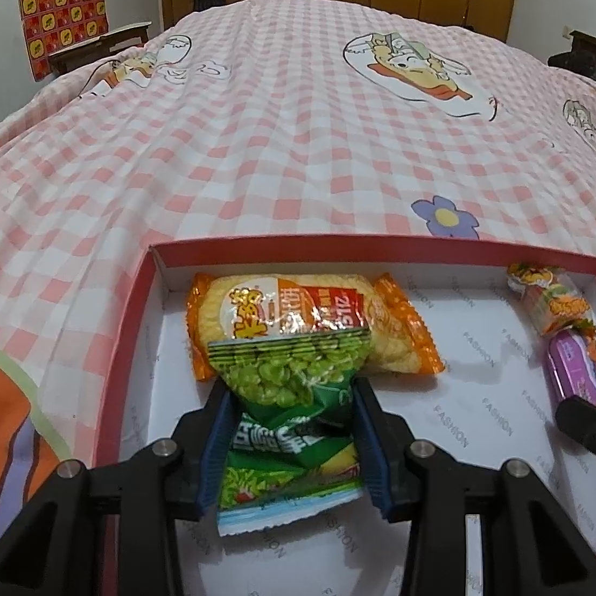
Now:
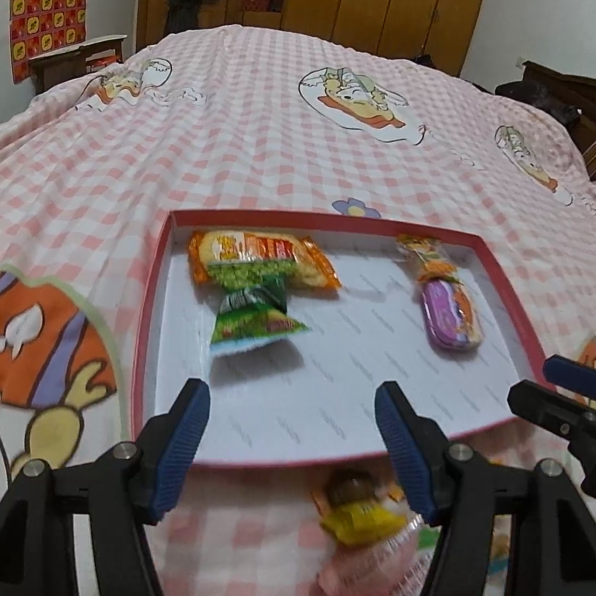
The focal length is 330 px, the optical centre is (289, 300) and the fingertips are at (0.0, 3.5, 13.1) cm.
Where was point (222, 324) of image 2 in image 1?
[236, 477]
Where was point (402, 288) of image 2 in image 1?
[520, 349]
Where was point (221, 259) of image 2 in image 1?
[236, 336]
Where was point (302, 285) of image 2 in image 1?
[381, 371]
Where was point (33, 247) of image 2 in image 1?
out of view
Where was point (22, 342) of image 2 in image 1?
out of view
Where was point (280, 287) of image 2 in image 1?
[346, 404]
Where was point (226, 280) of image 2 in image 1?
[243, 383]
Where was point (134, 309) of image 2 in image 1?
[92, 427]
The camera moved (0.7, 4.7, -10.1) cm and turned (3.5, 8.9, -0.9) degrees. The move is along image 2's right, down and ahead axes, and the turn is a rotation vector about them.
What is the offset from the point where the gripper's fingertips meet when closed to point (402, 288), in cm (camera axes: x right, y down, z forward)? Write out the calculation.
Match in image 1: (520, 349)
Lens distortion: too large to triangulate
Depth by eye ≈ 25.7 cm
Right of the camera ≈ 9.2 cm
Down from the camera ≈ -1.0 cm
From the fingertips = (right, down, depth) - fingertips = (9.2, -1.0, 25.7) - (0.0, 3.5, 13.1) = (9.2, -4.5, 12.6) cm
Would closing now pinch that exact spot? no
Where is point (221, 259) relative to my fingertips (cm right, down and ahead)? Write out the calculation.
Match in image 1: (236, 336)
Lens distortion: small
With the camera's turn undone = (236, 336) rotated by (-3.5, -8.9, 0.9) degrees = (180, 357)
Disparity in y = 357 - 259 = 98 px
Pixels from centre = 357 - 300 = 57 px
Depth = (focal length · move down - pixels from centre · move ahead) / disparity = (330 · 4.7 - 57 · (-10.1)) / 98 = (1551 - (-575.7)) / 98 = 2126.7 / 98 = 21.7 cm
Right of the camera ≈ -4.6 cm
Down from the camera ≈ -2.8 cm
From the fingertips = (right, down, depth) - fingertips = (-4.6, -2.8, 21.7) - (0.0, 3.5, 13.1) = (-4.6, -6.3, 8.6) cm
Would closing now pinch that exact spot? no
